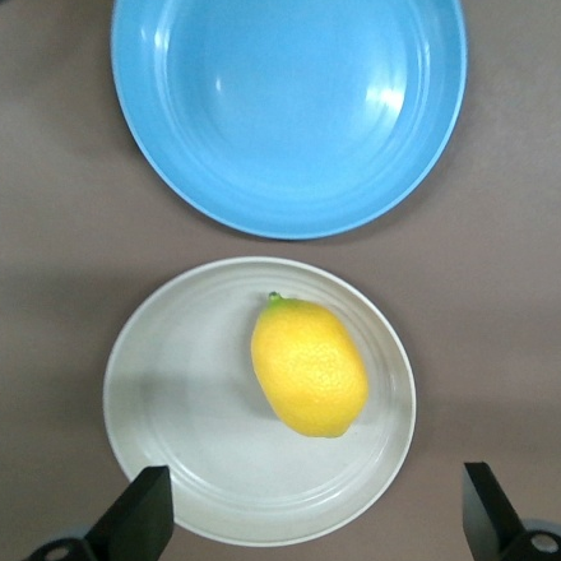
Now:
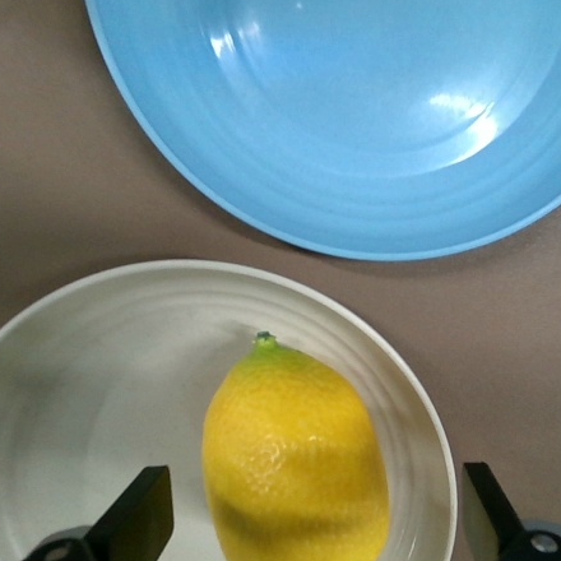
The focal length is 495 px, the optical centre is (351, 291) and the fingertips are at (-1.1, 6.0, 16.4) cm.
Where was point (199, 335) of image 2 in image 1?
[236, 306]
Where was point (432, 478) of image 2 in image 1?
[395, 362]
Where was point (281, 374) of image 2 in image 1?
[285, 310]
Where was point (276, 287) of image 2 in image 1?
[275, 265]
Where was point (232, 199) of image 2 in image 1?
[235, 220]
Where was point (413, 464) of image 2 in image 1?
[384, 357]
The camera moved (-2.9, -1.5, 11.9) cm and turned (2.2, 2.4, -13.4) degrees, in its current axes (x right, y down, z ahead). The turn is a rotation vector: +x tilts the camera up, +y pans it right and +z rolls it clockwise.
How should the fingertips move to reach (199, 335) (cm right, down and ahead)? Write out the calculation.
In image 1: (236, 306)
Lens distortion: small
Without the rotation = (236, 306) rotated by (-2.2, -2.4, 13.4) degrees = (211, 295)
Shift in y = 295 − 335 = -40 px
Pixels from centre = 295 − 291 = 4 px
Depth = (focal length × move down − pixels from centre × move ahead) / shift = (495 × (-1.5) − 4 × 11.9) / (-40) = (-742.5 − 47.6) / (-40) = -790.1 / (-40) = 19.8 cm
Right of the camera = (x − centre x) × depth / focal length = (199 − 351) × 19.8 / 495 = -6.1 cm
Down from the camera = (y − centre y) × depth / focal length = (335 − 291) × 19.8 / 495 = 1.8 cm
Offset = (right, down, depth) − fingertips = (-6.1, 1.8, 19.8) − (-1.1, 6.0, 16.4) = (-5.0, -4.2, 3.4) cm
Would the fingertips close on that exact spot? no
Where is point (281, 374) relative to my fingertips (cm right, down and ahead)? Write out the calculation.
In image 1: (285, 310)
Lens distortion: small
Without the rotation = (285, 310) rotated by (-2.2, -2.4, 13.4) degrees = (259, 311)
Shift in y = 311 − 374 = -63 px
Pixels from centre = 311 − 291 = 20 px
Depth = (focal length × move down − pixels from centre × move ahead) / shift = (495 × (-1.5) − 20 × 11.9) / (-63) = (-742.5 − 238) / (-63) = -980.5 / (-63) = 15.6 cm
Right of the camera = (x − centre x) × depth / focal length = (281 − 351) × 15.6 / 495 = -2.2 cm
Down from the camera = (y − centre y) × depth / focal length = (374 − 291) × 15.6 / 495 = 2.6 cm
Offset = (right, down, depth) − fingertips = (-2.2, 2.6, 15.6) − (-1.1, 6.0, 16.4) = (-1.1, -3.4, -0.8) cm
Would the fingertips close on that exact spot? no
